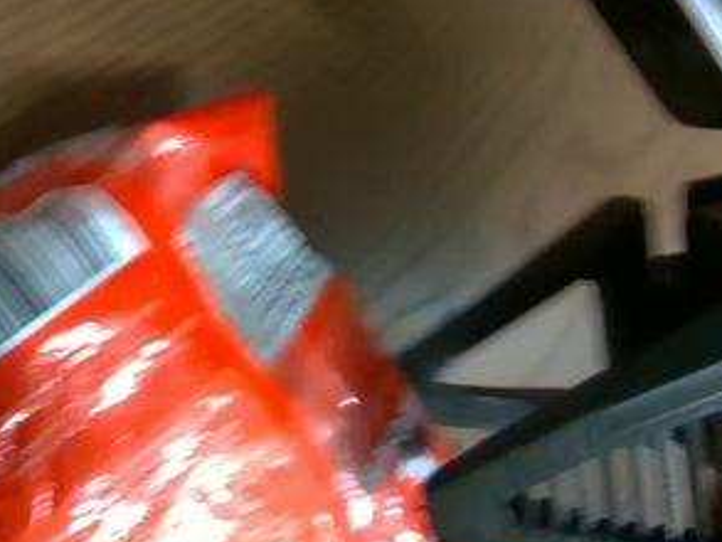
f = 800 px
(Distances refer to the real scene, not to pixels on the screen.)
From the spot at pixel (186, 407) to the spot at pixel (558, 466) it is 6 centimeters.
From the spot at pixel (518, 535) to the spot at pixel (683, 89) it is 9 centimeters.
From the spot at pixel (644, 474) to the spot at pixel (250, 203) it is 9 centimeters.
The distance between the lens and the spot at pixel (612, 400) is 14 centimeters.
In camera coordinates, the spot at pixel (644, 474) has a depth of 14 centimeters.
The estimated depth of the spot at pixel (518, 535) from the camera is 14 centimeters.
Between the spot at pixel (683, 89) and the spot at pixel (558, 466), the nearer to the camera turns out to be the spot at pixel (558, 466).
